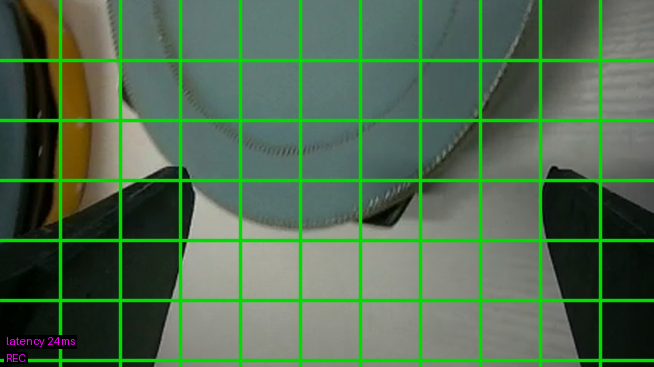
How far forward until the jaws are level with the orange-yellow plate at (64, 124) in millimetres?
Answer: approximately 124 millimetres
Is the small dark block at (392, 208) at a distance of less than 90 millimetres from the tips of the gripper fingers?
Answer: yes
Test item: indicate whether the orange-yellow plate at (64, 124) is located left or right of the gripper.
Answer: left
